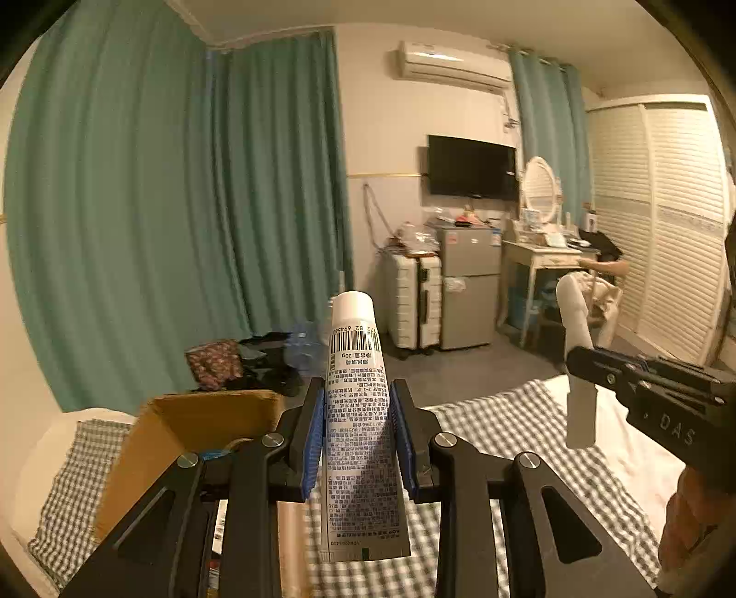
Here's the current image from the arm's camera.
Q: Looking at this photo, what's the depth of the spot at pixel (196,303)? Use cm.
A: 150cm.
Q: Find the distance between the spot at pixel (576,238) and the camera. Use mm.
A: 1642mm.
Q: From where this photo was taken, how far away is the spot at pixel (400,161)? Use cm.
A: 170cm.
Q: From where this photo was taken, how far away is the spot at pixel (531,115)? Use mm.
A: 1483mm.
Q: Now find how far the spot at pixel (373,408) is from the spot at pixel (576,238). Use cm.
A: 237cm.
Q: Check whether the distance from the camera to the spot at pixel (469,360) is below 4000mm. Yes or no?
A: Yes.
